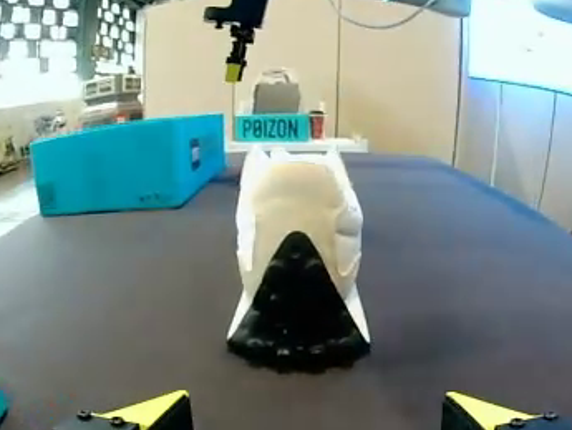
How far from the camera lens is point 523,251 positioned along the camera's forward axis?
36.8 centimetres

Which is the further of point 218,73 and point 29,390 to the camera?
point 218,73

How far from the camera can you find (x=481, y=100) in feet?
6.544

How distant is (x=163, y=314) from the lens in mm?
259

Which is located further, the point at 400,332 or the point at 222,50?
the point at 222,50

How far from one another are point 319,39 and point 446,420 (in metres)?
2.484

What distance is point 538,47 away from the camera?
1.453 m

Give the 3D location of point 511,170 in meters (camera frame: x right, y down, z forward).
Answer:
(1.613, -0.381, 2.160)

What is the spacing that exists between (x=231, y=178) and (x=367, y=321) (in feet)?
1.800

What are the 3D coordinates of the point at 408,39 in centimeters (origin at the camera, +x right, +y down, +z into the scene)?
(77.2, -119.9, 202.8)

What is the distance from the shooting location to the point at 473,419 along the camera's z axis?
0.252 ft

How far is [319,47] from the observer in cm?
223.0

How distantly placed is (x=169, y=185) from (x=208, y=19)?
0.322 meters

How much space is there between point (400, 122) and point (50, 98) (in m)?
5.651

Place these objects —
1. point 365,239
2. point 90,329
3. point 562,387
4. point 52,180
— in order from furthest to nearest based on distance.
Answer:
point 52,180 → point 365,239 → point 90,329 → point 562,387

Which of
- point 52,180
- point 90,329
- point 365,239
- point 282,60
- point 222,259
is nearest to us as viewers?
point 90,329

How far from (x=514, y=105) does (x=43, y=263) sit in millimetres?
2656

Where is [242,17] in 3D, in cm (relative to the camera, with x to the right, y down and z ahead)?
(-8.5, -36.3, 56.6)

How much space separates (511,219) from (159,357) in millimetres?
542

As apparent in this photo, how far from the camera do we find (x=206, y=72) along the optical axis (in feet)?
8.252

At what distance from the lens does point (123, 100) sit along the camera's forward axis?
13.168ft

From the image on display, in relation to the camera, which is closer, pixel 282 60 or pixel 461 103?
pixel 461 103

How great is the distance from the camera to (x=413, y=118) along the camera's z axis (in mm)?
2183
